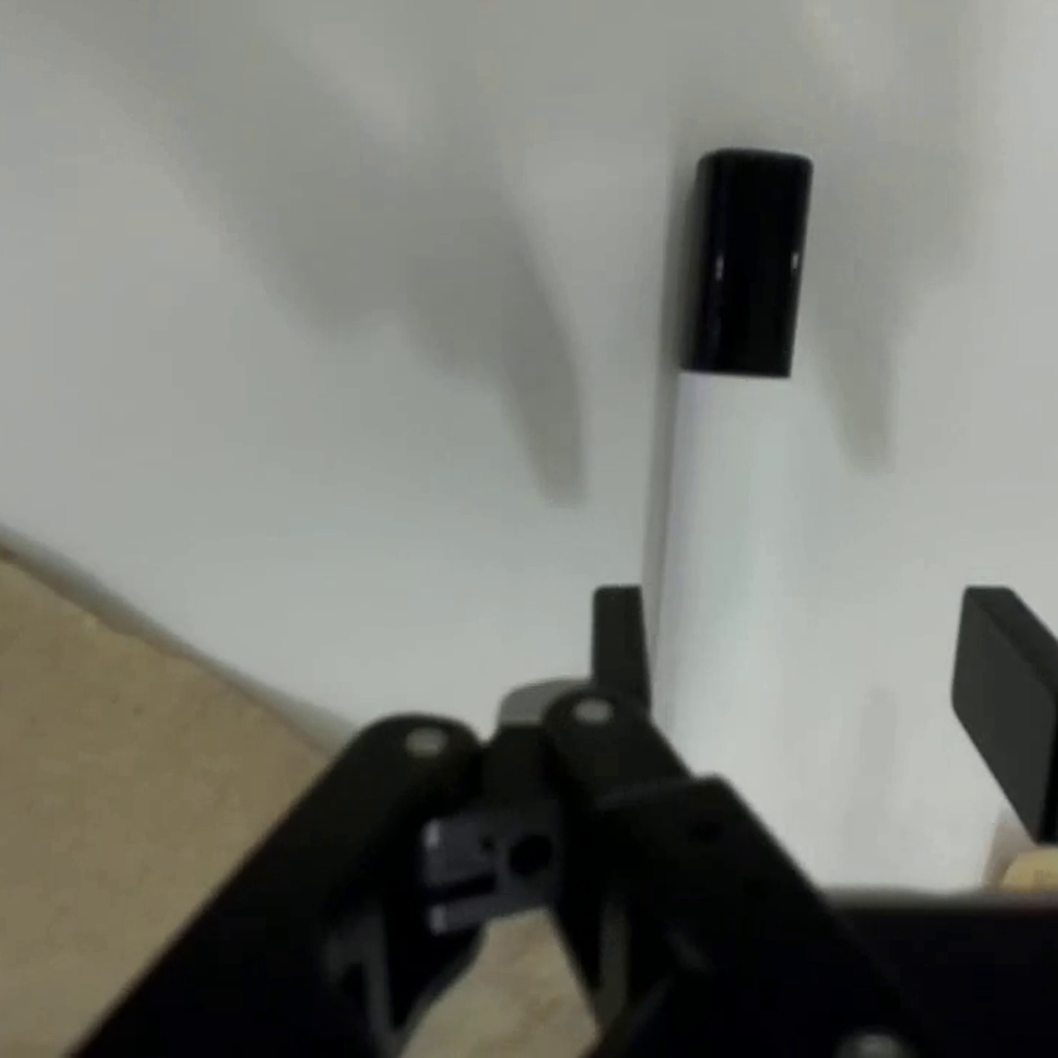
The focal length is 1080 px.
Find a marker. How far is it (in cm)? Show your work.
Position in the image: (722, 592)
Endpoints: (707, 745), (760, 152)
Apparent span = sqrt((760 - 707)**2 + (745 - 152)**2) = 595 px
True span ~ 10.3 cm
Depth = focal length * true span / apparent span = 1080 * 10.3 / 595 = 18.7 cm
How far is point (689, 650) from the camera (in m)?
0.19
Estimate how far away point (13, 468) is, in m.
0.17
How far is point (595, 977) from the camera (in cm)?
11.2
